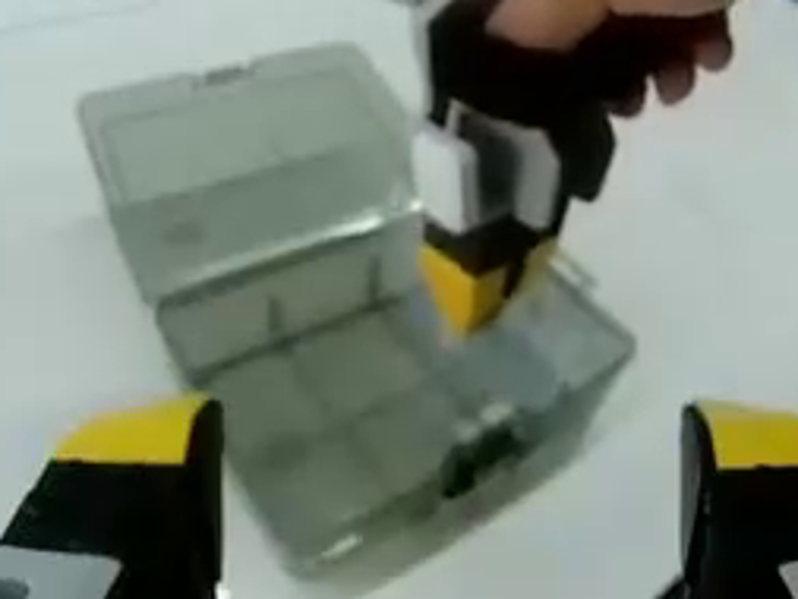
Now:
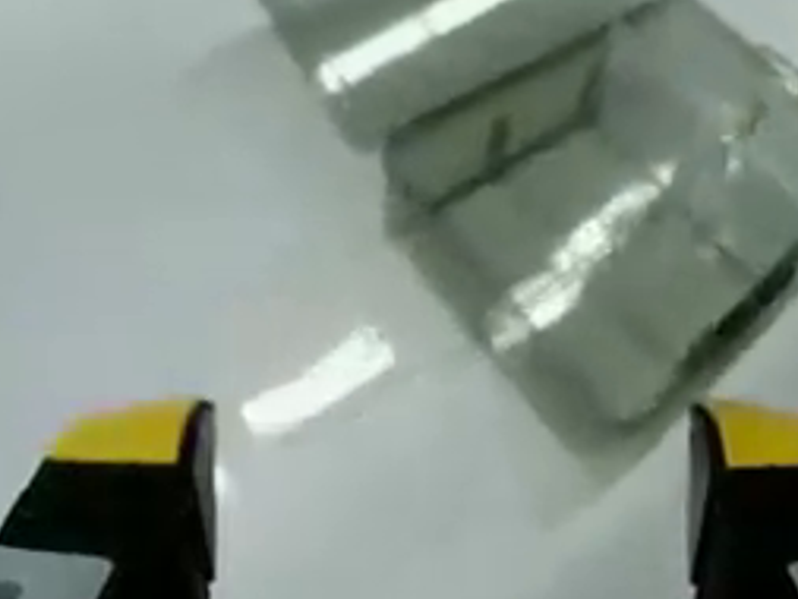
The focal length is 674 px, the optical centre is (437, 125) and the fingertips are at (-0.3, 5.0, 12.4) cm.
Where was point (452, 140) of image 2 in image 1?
[225, 308]
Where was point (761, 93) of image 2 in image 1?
[537, 285]
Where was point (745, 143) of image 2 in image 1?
[518, 328]
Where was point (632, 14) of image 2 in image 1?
[412, 213]
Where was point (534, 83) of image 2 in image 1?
[309, 268]
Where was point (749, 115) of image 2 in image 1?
[523, 304]
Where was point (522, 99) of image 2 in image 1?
[295, 281]
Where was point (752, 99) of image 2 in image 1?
[527, 290]
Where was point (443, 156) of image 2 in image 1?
[219, 324]
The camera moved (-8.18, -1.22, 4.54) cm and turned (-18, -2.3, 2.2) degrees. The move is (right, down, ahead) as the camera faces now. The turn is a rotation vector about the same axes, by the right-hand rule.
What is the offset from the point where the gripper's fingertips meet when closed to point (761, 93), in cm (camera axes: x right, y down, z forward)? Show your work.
In image 1: (537, 285)
Lens distortion: too large to triangulate
Depth ≈ 26.3 cm
Right of the camera ≈ 13.8 cm
Down from the camera ≈ -1.4 cm
From the fingertips = (right, down, depth) − fingertips = (13.8, -1.4, 26.3) − (-0.3, 5.0, 12.4) = (14.1, -6.4, 13.9) cm
Between the fingers? no
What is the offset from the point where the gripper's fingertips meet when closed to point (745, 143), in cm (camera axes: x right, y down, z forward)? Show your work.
In image 1: (518, 328)
Lens distortion: too large to triangulate
Depth ≈ 28.0 cm
Right of the camera ≈ 13.8 cm
Down from the camera ≈ 0.8 cm
From the fingertips = (right, down, depth) − fingertips = (13.8, 0.8, 28.0) − (-0.3, 5.0, 12.4) = (14.1, -4.2, 15.6) cm
Between the fingers? no
